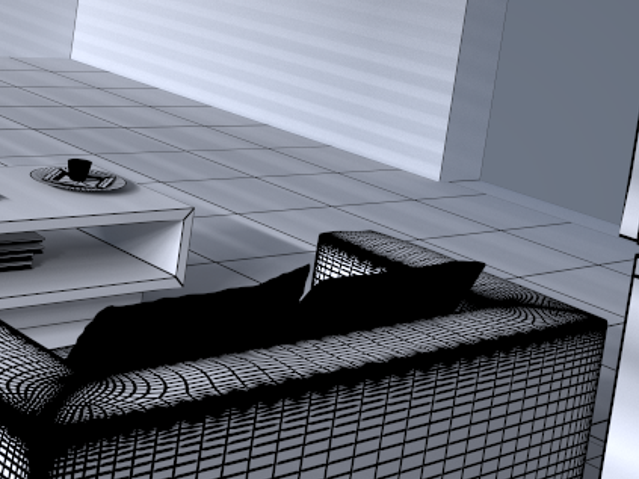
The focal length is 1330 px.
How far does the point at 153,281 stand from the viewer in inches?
183

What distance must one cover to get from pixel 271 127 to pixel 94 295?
4.28m

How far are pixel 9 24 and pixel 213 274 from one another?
208 inches

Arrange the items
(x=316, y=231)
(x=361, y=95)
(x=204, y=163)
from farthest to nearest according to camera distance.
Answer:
(x=361, y=95) → (x=204, y=163) → (x=316, y=231)

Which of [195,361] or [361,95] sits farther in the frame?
[361,95]

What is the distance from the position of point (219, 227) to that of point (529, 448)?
9.54 feet

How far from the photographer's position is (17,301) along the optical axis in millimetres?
4292

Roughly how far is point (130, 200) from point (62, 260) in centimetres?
31

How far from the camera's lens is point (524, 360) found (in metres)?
3.22

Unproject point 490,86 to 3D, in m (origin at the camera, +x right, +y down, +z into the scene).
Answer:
(1.00, -0.89, 7.77)

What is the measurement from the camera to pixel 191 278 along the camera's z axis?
205 inches

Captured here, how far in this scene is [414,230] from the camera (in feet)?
21.2

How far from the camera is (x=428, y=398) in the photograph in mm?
3006

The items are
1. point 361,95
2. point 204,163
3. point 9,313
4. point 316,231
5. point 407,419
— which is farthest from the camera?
point 361,95

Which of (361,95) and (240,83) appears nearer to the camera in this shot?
(361,95)

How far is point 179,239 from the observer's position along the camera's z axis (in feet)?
15.3

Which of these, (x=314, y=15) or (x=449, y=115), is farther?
(x=314, y=15)

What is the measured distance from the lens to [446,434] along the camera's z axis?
3.09m

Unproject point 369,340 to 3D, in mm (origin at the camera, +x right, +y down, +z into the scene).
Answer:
(113, 219, 3037)

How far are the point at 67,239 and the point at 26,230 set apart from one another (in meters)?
0.73

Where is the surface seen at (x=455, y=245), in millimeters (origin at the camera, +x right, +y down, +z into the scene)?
(635, 27, 6284)

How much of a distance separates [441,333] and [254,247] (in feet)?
8.89

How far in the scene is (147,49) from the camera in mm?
9652
